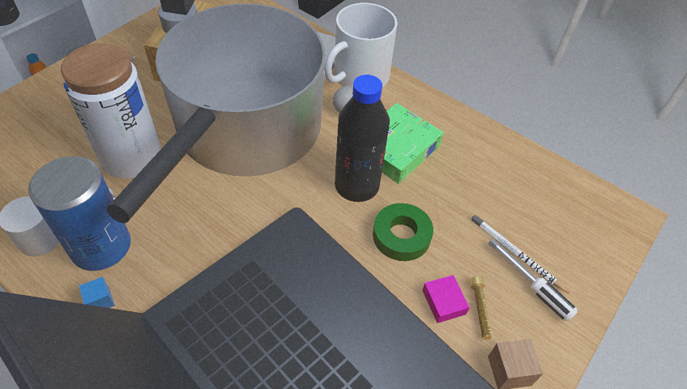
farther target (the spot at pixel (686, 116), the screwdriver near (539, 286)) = the spot at pixel (686, 116)
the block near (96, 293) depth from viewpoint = 57 cm
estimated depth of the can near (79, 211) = 53 cm
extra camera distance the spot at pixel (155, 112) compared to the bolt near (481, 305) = 17 cm
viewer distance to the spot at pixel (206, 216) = 66 cm
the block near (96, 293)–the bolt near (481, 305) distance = 40 cm
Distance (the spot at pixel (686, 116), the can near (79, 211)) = 189 cm
